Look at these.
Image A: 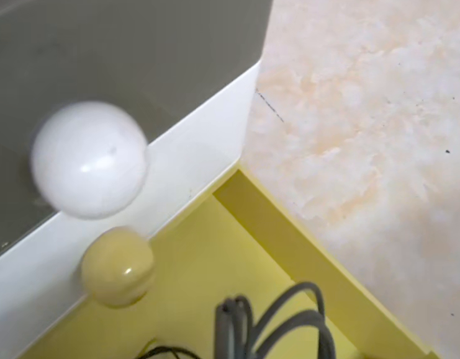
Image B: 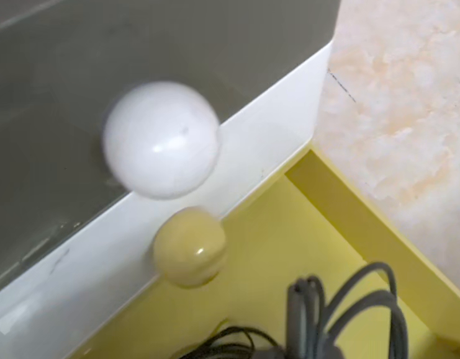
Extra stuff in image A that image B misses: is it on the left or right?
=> right
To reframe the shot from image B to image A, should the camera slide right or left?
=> right
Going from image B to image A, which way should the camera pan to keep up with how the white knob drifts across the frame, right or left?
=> left
